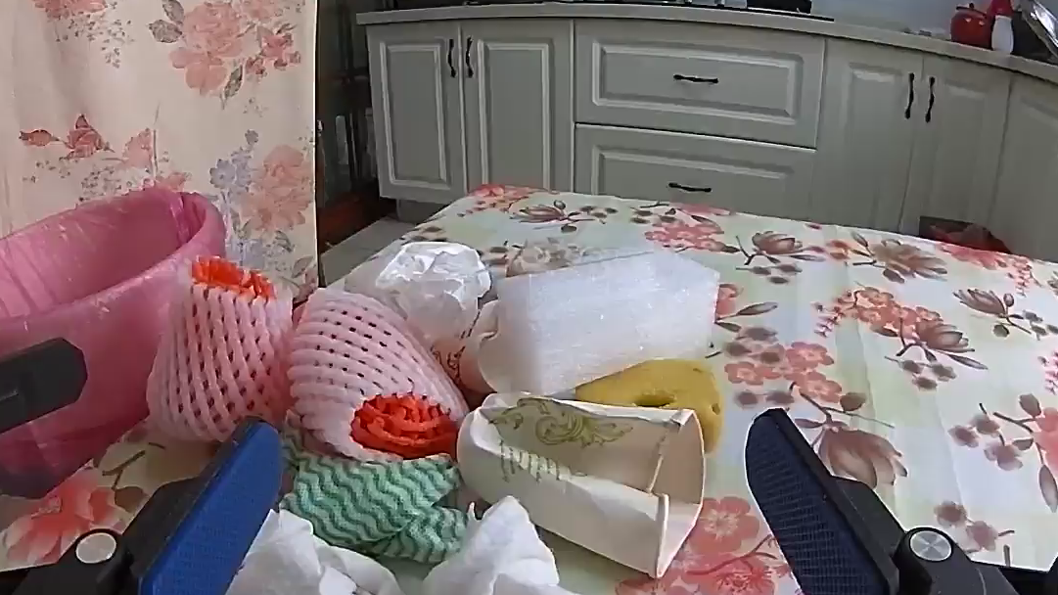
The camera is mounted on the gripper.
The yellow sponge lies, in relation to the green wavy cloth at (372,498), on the right side of it in the image.
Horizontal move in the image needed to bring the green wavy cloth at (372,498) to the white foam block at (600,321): right.
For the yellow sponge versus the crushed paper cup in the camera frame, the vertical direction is up.
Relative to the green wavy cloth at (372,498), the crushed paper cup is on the right in the image.
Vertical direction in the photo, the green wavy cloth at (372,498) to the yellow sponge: up.
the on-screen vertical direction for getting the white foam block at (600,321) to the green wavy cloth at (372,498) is down
